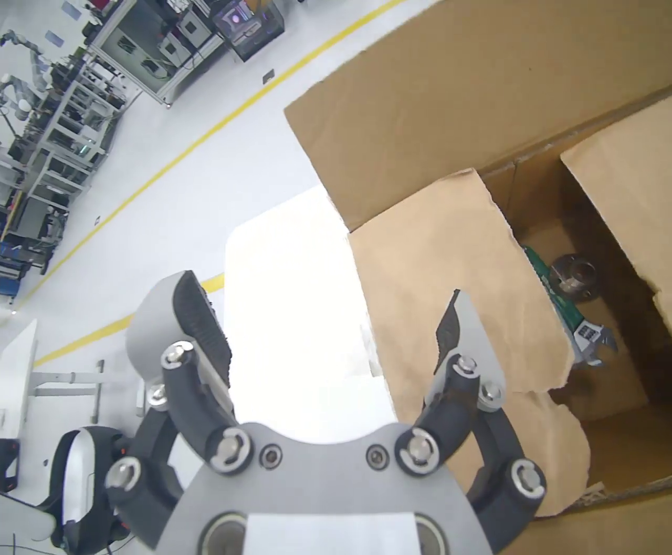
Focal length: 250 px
What is the depth value of the spot at pixel <148, 260> (m)? Format: JSON
Answer:
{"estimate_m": 2.02}
The spot at pixel <154, 56> — depth (m)? Format: JSON
Answer:
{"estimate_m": 2.37}
How far from the camera would you say the spot at pixel <76, 301> is (m)? Format: JSON
Answer:
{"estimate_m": 2.62}
